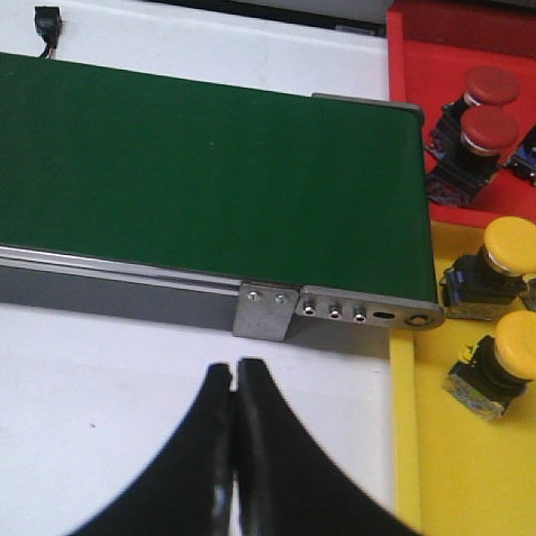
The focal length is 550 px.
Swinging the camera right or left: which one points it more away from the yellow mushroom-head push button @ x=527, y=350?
left

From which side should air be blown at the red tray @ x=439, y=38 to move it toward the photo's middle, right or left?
right

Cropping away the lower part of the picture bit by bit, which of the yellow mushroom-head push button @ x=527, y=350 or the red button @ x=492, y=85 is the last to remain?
the red button

